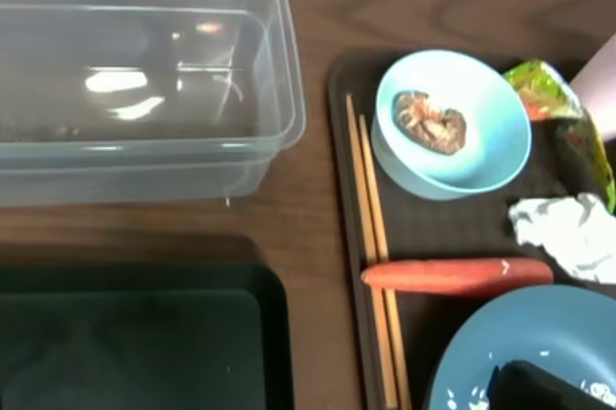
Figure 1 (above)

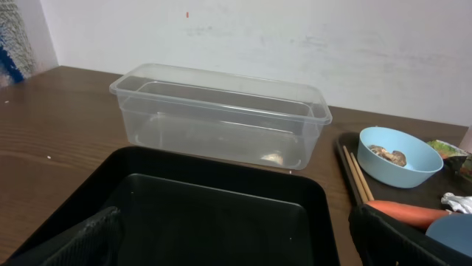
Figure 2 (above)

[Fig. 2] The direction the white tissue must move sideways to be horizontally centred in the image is left.
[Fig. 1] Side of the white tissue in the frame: right.
